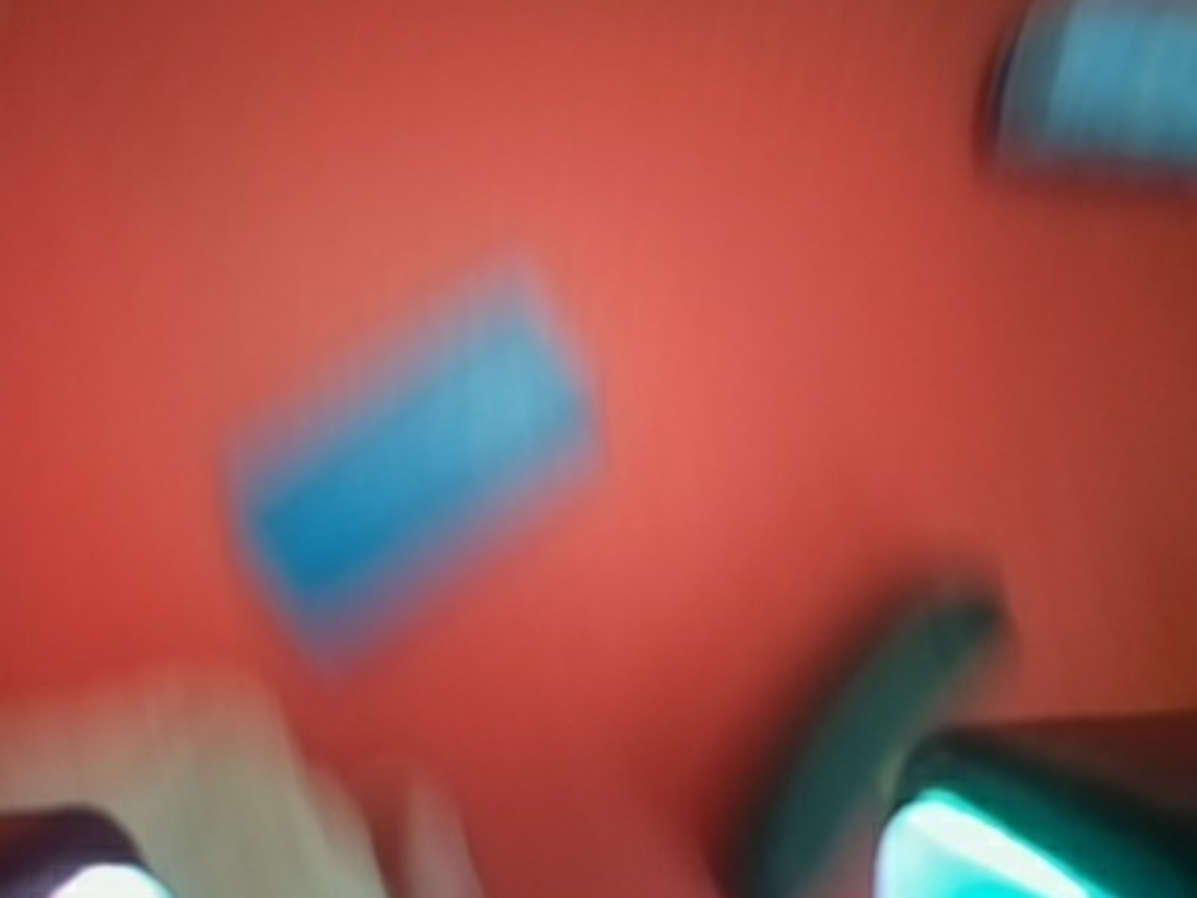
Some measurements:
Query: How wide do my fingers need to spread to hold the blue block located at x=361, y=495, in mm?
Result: Looks like 38 mm.
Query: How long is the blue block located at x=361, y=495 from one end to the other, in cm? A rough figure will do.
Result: Looks like 7 cm.
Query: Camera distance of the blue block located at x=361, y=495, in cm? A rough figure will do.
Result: Around 18 cm.
